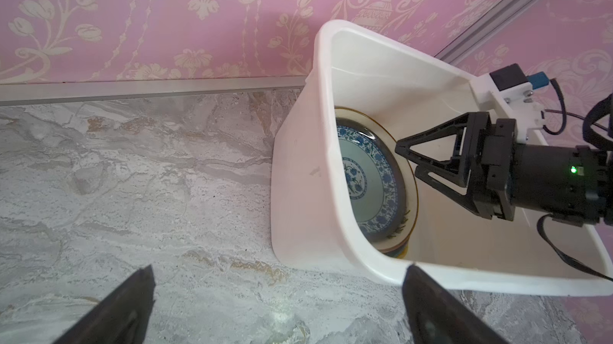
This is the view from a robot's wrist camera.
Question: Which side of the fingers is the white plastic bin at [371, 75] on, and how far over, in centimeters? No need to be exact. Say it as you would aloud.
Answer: right: twelve centimetres

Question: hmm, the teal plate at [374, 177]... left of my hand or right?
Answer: right

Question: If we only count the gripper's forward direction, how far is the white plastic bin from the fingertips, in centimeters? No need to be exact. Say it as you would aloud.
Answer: twenty-five centimetres

